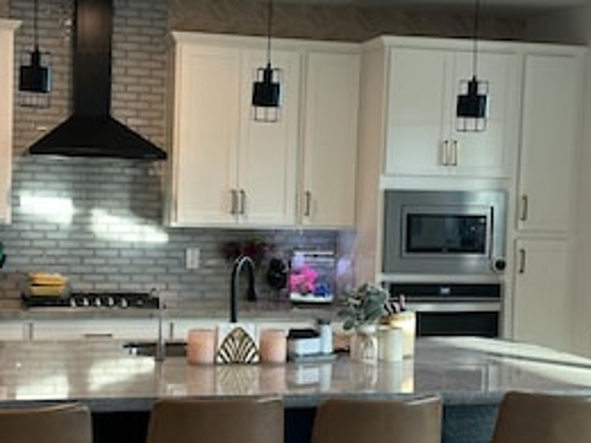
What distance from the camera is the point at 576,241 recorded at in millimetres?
6086

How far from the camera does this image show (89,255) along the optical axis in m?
5.85

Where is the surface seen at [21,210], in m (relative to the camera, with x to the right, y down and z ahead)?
(-1.60, -0.07, 5.72)

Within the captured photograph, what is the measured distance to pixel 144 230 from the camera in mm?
5956

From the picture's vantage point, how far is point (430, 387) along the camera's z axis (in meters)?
3.36

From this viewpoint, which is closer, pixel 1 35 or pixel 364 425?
pixel 364 425

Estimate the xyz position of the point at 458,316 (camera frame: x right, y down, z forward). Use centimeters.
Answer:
(93, 56, 590)

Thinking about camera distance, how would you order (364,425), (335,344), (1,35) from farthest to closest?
(1,35) > (335,344) > (364,425)

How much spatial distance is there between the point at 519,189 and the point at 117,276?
242 centimetres

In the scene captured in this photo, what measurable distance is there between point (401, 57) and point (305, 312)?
154 cm

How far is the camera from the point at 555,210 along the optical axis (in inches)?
239

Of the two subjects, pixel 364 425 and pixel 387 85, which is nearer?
pixel 364 425

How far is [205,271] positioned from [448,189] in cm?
152

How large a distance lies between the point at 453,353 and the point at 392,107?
6.37 feet

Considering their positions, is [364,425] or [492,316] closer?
[364,425]

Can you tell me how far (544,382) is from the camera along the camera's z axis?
359cm

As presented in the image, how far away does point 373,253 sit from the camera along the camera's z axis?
578cm

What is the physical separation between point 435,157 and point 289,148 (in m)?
0.83

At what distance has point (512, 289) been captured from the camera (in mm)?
5967

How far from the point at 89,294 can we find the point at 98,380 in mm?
2627

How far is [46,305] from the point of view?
5408mm

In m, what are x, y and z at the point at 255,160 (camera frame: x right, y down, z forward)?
(-0.24, -0.35, 5.79)

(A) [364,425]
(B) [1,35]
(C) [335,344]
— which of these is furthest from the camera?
(B) [1,35]
